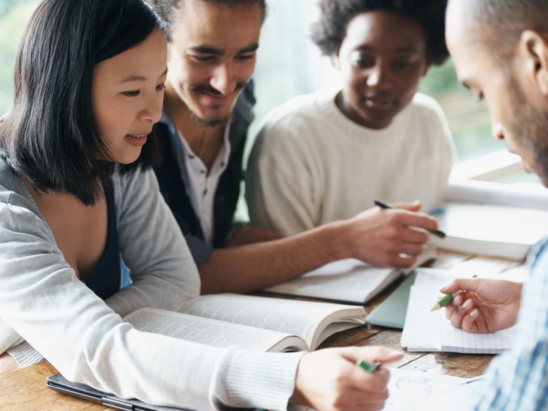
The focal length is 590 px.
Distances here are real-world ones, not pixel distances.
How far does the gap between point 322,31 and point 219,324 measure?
1250 mm

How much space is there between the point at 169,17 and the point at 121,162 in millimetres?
567

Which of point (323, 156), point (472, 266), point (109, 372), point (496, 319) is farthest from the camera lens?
point (323, 156)

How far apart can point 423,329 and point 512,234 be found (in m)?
0.67

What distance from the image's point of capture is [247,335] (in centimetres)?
101

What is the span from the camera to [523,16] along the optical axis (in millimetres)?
738

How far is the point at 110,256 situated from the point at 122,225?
8cm

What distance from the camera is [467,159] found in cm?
329

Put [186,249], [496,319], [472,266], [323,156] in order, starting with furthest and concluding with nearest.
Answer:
[323,156] > [472,266] > [186,249] > [496,319]

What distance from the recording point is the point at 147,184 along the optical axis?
1305 millimetres

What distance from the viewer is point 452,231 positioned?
5.71ft

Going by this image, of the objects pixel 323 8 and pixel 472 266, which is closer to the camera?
pixel 472 266

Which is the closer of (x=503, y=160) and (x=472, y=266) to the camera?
(x=472, y=266)

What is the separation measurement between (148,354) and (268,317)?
328 mm

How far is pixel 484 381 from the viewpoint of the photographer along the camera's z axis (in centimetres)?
70

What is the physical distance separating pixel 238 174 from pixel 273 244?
387mm

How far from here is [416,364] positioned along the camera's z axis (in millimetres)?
1047

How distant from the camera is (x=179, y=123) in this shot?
5.50ft

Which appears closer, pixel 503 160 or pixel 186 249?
pixel 186 249

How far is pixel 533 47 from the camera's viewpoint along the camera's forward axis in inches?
28.6

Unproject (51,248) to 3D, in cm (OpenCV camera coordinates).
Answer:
(-36, 7, 97)

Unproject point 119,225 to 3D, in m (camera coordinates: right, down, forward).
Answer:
(-0.34, 0.04, 1.30)

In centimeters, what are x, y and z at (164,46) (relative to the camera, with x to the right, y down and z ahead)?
(-20, -29, 108)
